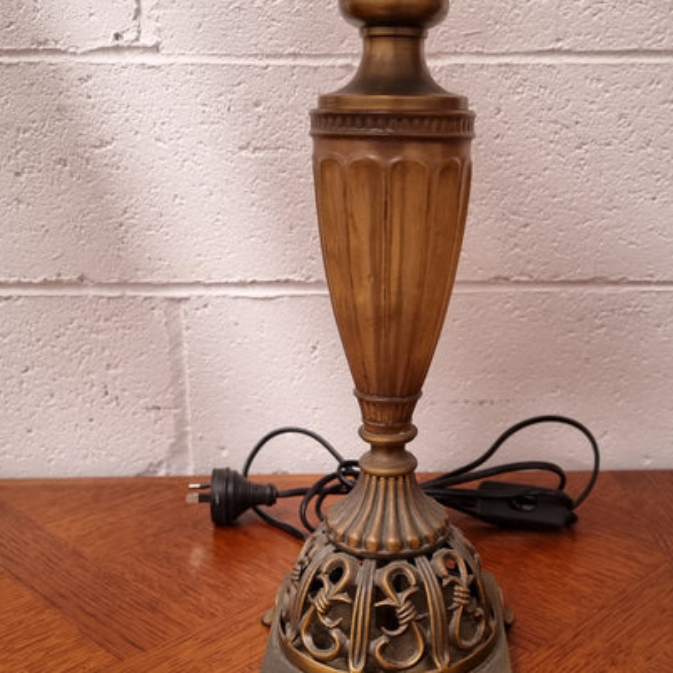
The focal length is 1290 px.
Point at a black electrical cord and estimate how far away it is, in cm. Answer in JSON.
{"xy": [443, 486], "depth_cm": 96.9}
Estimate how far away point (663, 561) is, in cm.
88.6
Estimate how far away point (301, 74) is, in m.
0.955
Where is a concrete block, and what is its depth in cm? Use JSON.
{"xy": [460, 386], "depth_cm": 104.3}
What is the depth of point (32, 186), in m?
0.979
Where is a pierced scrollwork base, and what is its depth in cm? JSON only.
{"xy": [388, 615], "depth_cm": 71.6}
